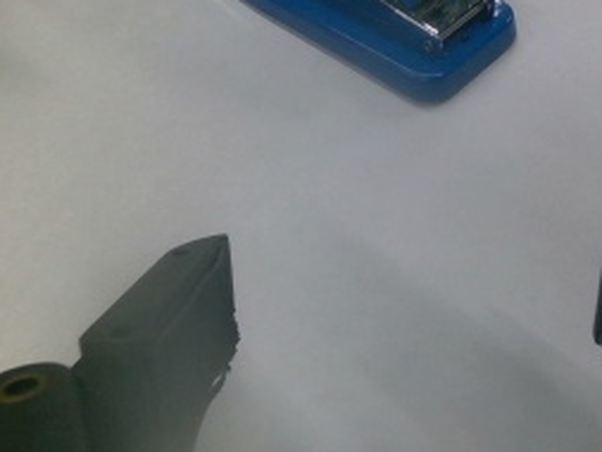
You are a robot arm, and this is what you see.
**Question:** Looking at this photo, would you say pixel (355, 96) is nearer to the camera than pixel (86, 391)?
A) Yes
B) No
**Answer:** B

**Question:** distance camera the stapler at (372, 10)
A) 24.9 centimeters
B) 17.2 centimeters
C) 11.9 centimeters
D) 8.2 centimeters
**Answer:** B

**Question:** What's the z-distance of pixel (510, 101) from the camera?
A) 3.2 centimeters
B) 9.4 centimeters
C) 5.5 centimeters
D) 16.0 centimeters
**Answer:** D

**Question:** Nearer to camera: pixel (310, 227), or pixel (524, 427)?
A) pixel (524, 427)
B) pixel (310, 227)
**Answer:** A

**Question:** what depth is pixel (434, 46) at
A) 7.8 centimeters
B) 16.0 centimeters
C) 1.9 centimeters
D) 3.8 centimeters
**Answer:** B

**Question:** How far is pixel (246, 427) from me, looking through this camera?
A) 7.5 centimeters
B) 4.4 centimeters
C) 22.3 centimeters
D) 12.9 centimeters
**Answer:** D

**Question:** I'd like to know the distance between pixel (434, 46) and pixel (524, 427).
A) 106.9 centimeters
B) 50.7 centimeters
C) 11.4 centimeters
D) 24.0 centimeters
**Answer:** C

